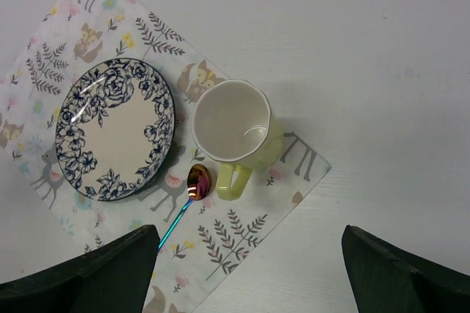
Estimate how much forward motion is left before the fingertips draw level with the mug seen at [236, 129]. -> 0.201 meters
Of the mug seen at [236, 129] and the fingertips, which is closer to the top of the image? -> The mug seen at [236, 129]
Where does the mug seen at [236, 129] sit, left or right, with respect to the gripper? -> Left
